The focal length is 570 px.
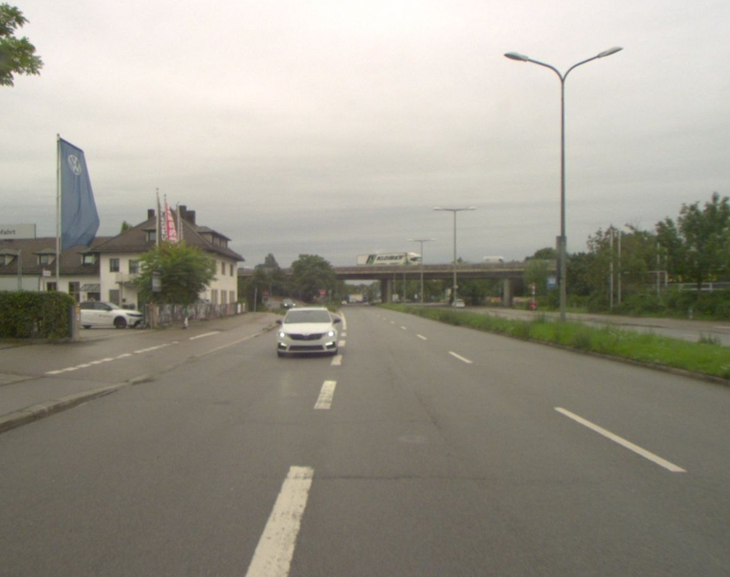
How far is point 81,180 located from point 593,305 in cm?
5278

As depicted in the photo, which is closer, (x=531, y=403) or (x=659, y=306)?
(x=531, y=403)

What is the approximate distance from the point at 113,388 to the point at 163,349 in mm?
8188

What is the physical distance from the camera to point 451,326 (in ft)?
104

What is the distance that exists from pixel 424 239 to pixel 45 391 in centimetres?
5894

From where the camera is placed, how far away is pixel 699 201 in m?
46.1

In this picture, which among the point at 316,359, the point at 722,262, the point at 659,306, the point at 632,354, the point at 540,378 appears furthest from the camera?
the point at 659,306

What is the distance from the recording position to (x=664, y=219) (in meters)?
45.9

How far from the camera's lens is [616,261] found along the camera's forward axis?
176ft

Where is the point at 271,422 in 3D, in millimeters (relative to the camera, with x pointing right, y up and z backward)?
(-1389, -1905, -7833)

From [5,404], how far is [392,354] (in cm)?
1067

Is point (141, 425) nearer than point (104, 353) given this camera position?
Yes

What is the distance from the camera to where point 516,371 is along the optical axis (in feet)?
41.8

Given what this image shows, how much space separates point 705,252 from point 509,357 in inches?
1266

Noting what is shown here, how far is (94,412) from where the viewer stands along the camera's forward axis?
28.8ft

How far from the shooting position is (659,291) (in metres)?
59.2

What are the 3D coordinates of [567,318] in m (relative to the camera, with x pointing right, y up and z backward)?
(7.27, -1.16, -22.39)

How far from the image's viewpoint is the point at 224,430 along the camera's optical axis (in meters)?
7.38

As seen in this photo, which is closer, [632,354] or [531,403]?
[531,403]

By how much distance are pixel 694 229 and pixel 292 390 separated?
4267 centimetres

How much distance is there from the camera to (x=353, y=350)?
60.7 feet

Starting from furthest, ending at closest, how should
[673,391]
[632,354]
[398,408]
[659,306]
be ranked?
[659,306] > [632,354] > [673,391] > [398,408]

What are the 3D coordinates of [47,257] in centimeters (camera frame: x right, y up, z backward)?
(-3509, 340, -5792)
